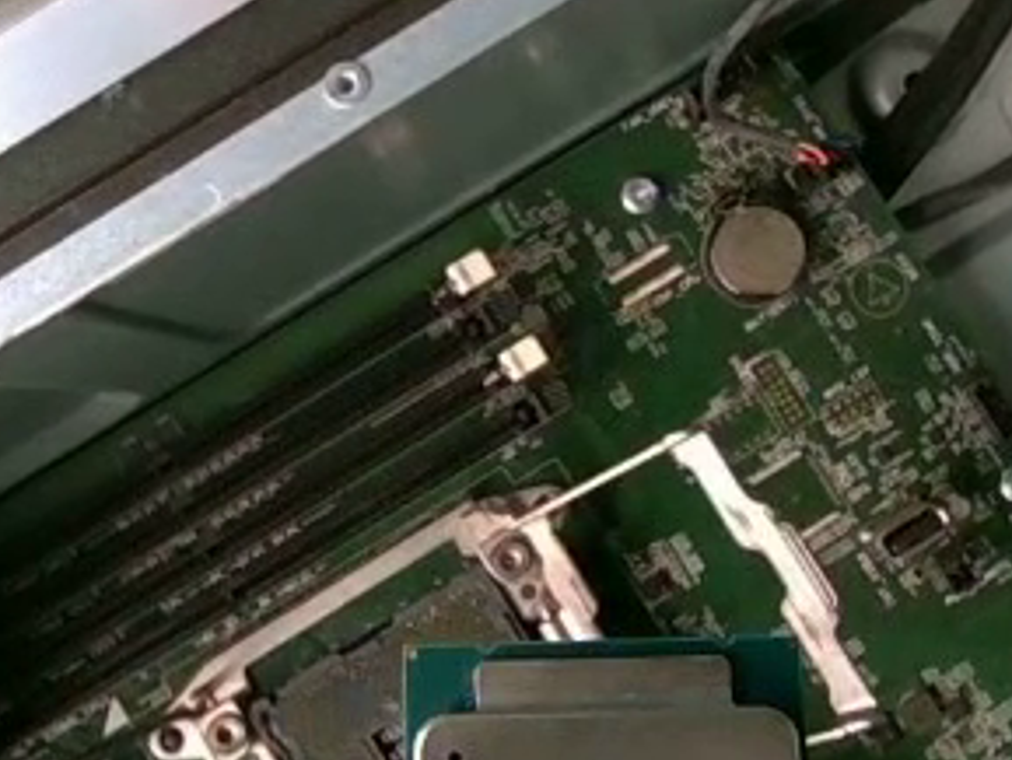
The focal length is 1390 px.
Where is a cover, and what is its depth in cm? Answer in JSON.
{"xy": [765, 537], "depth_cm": 29.3}
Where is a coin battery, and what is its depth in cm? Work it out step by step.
Pixel: (758, 246)
Edges: (711, 231), (799, 275)
Span in the image = sqrt((799 - 711)**2 + (275 - 231)**2) = 98 px
True span ~ 2.1 cm
Depth = focal length * true span / span in the image = 1390 * 2.1 / 98 = 29.8 cm
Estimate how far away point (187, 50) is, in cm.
15.5
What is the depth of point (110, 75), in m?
0.32
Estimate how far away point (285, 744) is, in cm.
29.1
